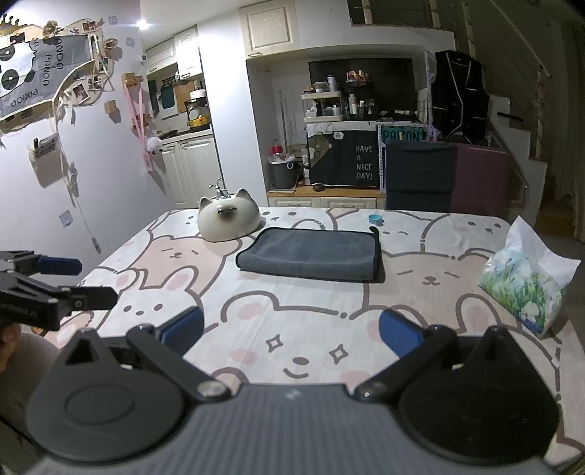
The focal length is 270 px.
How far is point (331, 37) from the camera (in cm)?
158.4
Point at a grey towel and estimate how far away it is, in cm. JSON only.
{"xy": [346, 256], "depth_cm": 57.8}
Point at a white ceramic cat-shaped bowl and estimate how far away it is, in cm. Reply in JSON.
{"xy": [228, 218], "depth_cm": 70.0}
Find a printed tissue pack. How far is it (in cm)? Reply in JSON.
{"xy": [525, 276], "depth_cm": 33.3}
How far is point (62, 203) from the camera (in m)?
0.78
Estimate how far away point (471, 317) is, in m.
0.39
